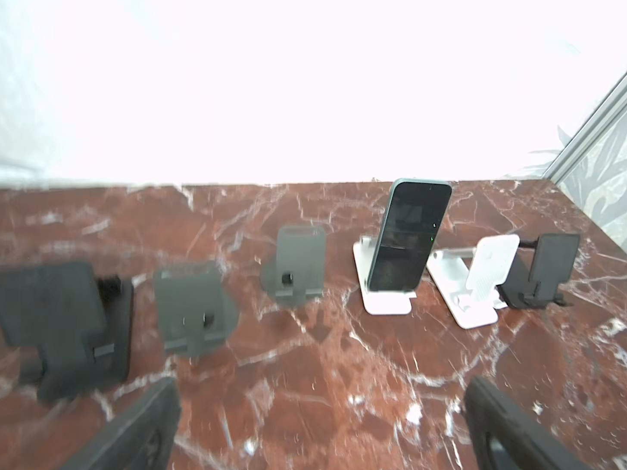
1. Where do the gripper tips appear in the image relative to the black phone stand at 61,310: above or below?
below
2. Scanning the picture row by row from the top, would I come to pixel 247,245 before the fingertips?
yes
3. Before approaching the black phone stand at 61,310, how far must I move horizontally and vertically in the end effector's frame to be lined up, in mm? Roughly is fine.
left by 217, down by 78
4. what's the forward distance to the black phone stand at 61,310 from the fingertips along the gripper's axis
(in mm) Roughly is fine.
123
